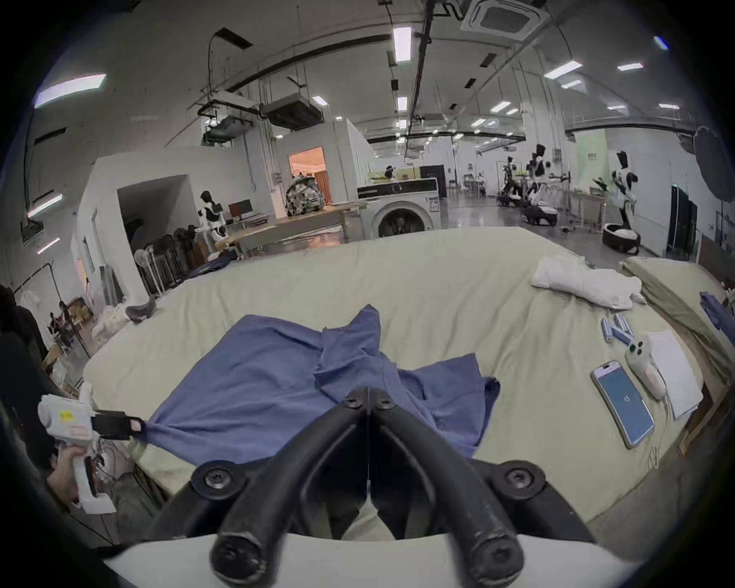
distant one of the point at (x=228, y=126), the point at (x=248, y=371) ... point at (x=228, y=126)
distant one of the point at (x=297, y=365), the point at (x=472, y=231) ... point at (x=472, y=231)
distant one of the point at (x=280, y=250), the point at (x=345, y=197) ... point at (x=345, y=197)
